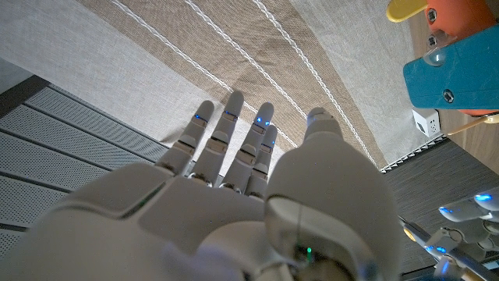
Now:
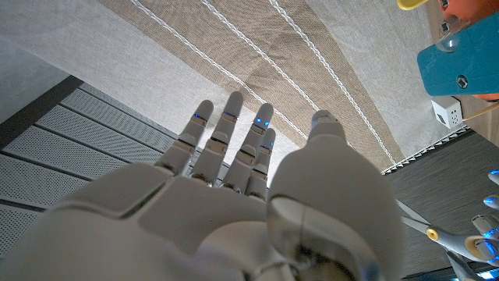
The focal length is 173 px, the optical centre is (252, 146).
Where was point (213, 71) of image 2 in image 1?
[197, 74]
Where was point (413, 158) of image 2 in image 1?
[395, 164]
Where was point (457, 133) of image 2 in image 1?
[434, 141]
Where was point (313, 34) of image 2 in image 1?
[302, 41]
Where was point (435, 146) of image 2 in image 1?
[415, 153]
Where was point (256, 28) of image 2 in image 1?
[244, 32]
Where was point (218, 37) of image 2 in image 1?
[203, 39]
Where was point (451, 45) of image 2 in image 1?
[437, 59]
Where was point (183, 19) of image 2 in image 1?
[164, 18]
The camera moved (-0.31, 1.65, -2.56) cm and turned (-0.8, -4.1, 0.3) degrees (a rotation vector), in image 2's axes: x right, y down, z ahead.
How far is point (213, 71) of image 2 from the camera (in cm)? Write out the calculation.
Same point in image 1: (197, 74)
Lens distortion: small, but non-square pixels can throw off triangulation
Depth ≈ 55.3 cm
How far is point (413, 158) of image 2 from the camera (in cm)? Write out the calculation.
Same point in image 1: (395, 164)
Lens distortion: small
Without the rotation = (395, 164) rotated by (0.8, 4.1, -0.3) degrees = (417, 162)
Parallax in x = 417 - 413 = 4 px, too small to triangulate
Depth ≈ 91.9 cm
